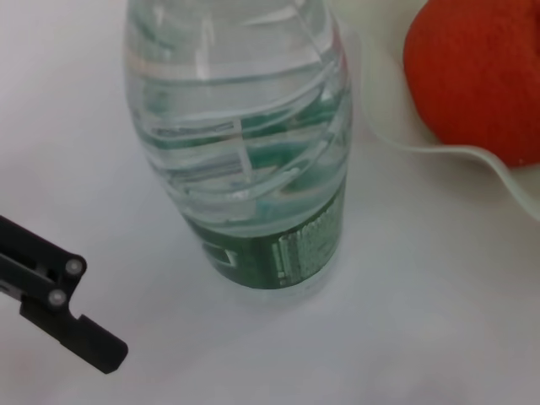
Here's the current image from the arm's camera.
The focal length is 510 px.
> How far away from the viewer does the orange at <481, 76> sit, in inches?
Around 7.8 in
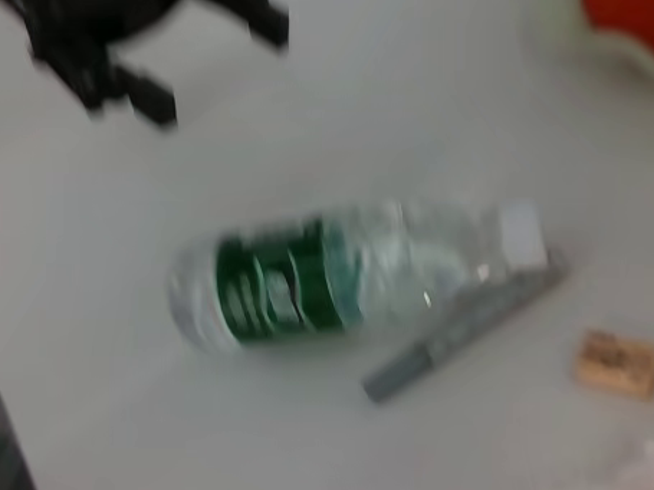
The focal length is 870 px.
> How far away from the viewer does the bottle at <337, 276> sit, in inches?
Around 15.0 in
